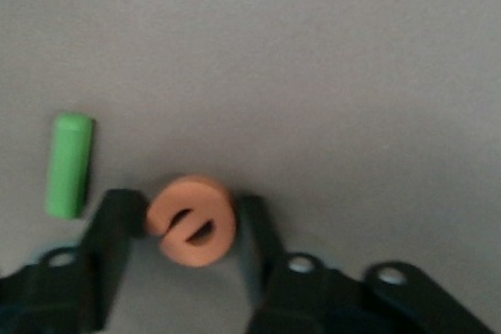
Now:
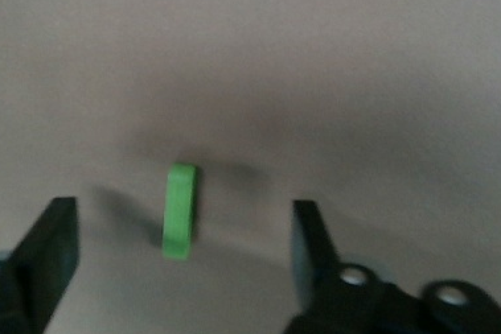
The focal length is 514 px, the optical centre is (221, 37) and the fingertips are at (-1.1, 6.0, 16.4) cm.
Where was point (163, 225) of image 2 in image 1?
[47, 177]
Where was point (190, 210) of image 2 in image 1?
[81, 166]
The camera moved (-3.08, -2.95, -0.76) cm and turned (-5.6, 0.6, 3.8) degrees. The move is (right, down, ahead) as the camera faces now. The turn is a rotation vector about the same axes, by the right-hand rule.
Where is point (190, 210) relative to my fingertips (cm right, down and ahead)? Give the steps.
In image 1: (81, 166)
Lens distortion: small
Without the rotation = (81, 166) rotated by (5.6, -0.6, -3.8) degrees = (85, 123)
Parallax in x = 85 - 190 = -105 px
Pixels from centre = 85 - 221 = -136 px
Depth = (focal length * move right - pixels from centre * move ahead) / parallax = (514 * (-3.08) - (-136) * (-0.76)) / (-105) = (-1583.12 - 103.36) / (-105) = -1686.48 / (-105) = 16.1 cm
Right of the camera = (x - centre x) * depth / focal length = (190 - 221) * 16.1 / 514 = -1.0 cm
Down from the camera = (y - centre y) * depth / focal length = (210 - 37) * 16.1 / 514 = 5.4 cm
Offset = (right, down, depth) - fingertips = (-1.0, 5.4, 16.1) - (-1.1, 6.0, 16.4) = (0.1, -0.6, -0.3) cm
Between the fingers? yes
